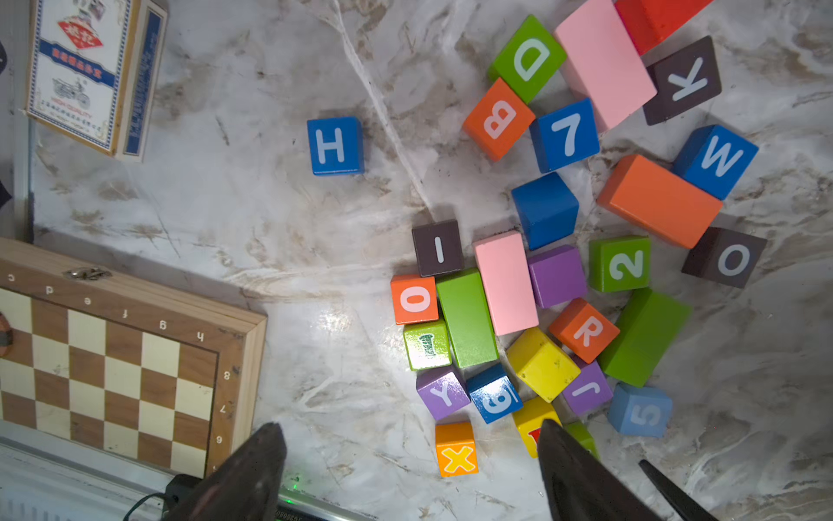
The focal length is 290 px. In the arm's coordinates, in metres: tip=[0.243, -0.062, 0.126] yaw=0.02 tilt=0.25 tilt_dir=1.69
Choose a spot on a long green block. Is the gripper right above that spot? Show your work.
Long green block: pixel (461, 294)
Spot straight below the gripper: (415, 317)
Offset right in the image ~ 0.029 m
Offset up in the image ~ 0.015 m
Image right, in the arm's axes = (cos(yaw), sin(yaw)) = (cos(0.02), sin(0.02)) = (1.000, 0.020)
Image up, in the arm's axes = (-sin(yaw), cos(yaw)) = (-0.020, 1.000)
Move = offset right * image right + offset up * image up = 0.029 * (1.000, 0.020) + 0.015 * (-0.020, 1.000) = (0.029, 0.016) m
New position = tip + move = (0.243, -0.062) + (0.029, 0.016) = (0.272, -0.046) m
Distance to move = sqrt(0.029**2 + 0.016**2) = 0.033 m
Lined up (within 0.02 m)? 0.033 >= 0.02, so no
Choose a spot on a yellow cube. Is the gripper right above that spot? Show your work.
Yellow cube: pixel (542, 364)
Spot straight below the gripper: (415, 317)
Offset right in the image ~ 0.079 m
Offset up in the image ~ -0.023 m
Image right, in the arm's axes = (cos(yaw), sin(yaw)) = (cos(0.02), sin(0.02)) = (1.000, 0.020)
Image up, in the arm's axes = (-sin(yaw), cos(yaw)) = (-0.020, 1.000)
Move = offset right * image right + offset up * image up = 0.079 * (1.000, 0.020) + (-0.023) * (-0.020, 1.000) = (0.079, -0.021) m
New position = tip + move = (0.243, -0.062) + (0.079, -0.021) = (0.322, -0.083) m
Distance to move = sqrt(0.079**2 + (-0.021)**2) = 0.082 m
Lined up (within 0.02 m)? 0.082 >= 0.02, so no
